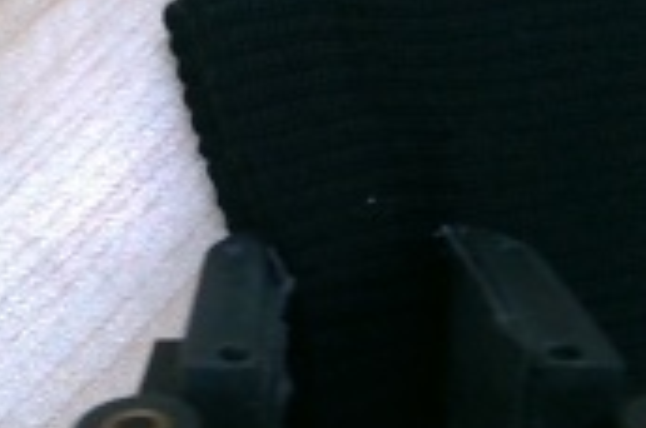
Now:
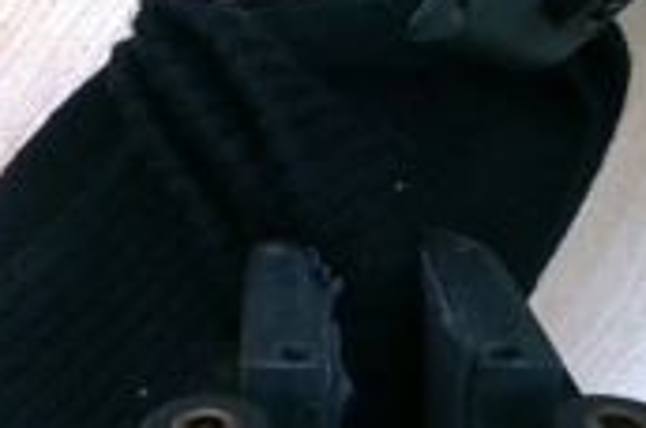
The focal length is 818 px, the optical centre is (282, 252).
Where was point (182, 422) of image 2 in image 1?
on the gripper
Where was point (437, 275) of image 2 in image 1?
on the gripper
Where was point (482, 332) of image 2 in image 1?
on the gripper
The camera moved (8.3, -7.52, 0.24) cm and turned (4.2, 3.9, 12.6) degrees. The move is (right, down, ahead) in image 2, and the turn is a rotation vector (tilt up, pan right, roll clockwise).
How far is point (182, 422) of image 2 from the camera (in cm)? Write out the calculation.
In image 1: it moves with the camera, so can't triangulate
Depth by eye ≈ 7.1 cm
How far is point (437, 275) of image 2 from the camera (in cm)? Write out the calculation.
In image 1: it moves with the camera, so can't triangulate
Depth by eye ≈ 9.1 cm
